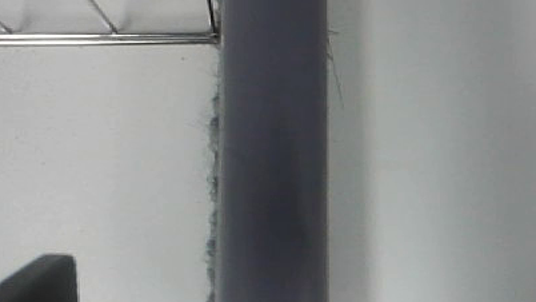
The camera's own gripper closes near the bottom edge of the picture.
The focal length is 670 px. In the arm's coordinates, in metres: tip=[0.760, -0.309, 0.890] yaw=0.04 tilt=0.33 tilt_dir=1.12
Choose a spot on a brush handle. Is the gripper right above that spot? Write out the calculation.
Brush handle: pixel (274, 177)
Where the gripper would land: (280, 241)
Error right in the picture ≈ -0.001 m
Error up in the picture ≈ 0.016 m
Picture right, in the arm's axes = (cos(yaw), sin(yaw)) = (cos(0.04), sin(0.04)) = (0.999, 0.040)
Picture up, in the arm's axes = (-sin(yaw), cos(yaw)) = (-0.040, 0.999)
Move = error right · picture right + error up · picture up = -0.001 · (0.999, 0.040) + 0.016 · (-0.040, 0.999) = (-0.002, 0.016) m
Goal = tip + move = (0.760, -0.309) + (-0.002, 0.016) = (0.758, -0.293) m
Length of the move = √((-0.002)² + 0.016²) = 0.016 m
Lined up (within 0.02 m)? 0.016 < 0.02, so yes
